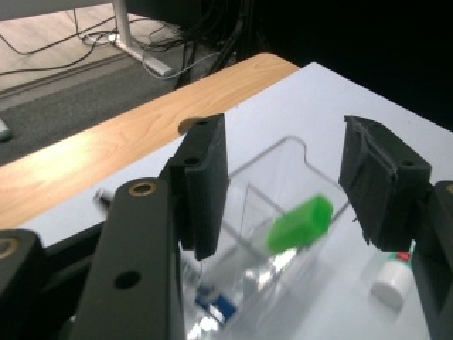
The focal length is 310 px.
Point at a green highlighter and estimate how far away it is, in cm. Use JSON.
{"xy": [296, 230], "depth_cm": 16.0}
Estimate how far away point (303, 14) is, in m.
1.209
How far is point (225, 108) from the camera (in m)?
0.432
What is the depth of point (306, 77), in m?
0.485
